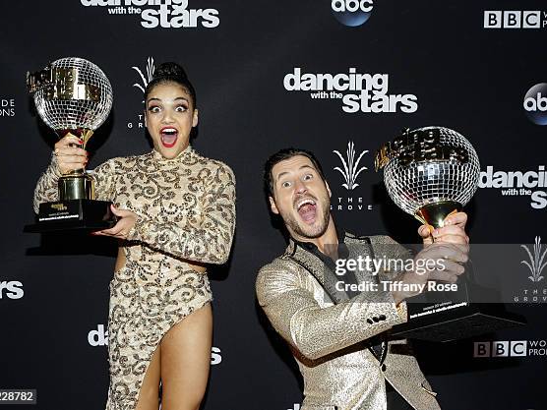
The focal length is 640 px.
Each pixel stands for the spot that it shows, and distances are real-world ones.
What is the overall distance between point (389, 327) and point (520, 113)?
1.79 m

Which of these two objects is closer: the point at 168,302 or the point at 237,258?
the point at 168,302

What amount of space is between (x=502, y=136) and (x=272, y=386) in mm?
1605

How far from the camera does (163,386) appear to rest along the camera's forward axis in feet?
7.64

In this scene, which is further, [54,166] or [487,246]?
[487,246]

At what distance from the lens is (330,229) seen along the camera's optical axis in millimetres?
2265

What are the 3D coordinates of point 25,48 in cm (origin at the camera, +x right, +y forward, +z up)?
(-112, 289, 71)

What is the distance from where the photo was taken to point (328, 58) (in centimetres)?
294

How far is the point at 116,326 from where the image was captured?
7.47ft

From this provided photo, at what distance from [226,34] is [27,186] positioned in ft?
3.78

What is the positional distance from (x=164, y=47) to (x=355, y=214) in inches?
45.9

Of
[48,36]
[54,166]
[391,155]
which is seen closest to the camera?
[391,155]

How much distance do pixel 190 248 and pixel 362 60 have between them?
1.36 m

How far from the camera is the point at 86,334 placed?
9.78 feet

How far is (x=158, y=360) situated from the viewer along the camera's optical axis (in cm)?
231

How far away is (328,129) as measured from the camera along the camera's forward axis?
2963 millimetres

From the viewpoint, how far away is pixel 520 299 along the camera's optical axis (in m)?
3.06

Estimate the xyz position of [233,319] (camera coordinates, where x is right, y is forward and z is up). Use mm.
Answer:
(-187, 2997, -534)

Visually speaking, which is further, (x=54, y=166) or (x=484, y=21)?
(x=484, y=21)

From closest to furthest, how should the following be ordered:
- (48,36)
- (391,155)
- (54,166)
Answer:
1. (391,155)
2. (54,166)
3. (48,36)

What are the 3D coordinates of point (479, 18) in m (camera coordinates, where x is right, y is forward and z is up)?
(0.96, 2.99, 0.87)

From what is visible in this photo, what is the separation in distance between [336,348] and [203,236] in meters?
0.63

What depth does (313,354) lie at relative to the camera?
1782mm
